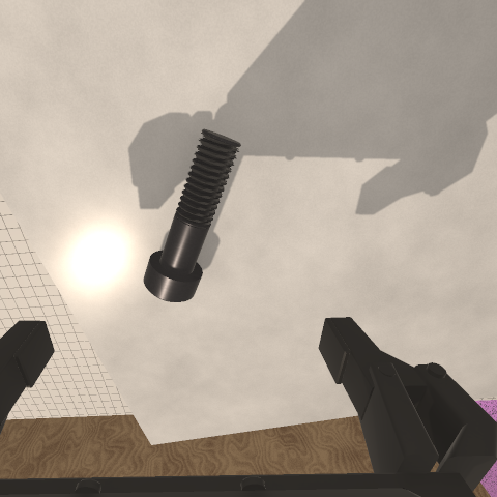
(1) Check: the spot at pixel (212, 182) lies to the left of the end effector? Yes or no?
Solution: no
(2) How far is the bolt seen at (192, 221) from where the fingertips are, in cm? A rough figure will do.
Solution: 5 centimetres
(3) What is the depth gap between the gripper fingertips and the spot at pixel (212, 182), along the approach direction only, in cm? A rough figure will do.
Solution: 4 centimetres
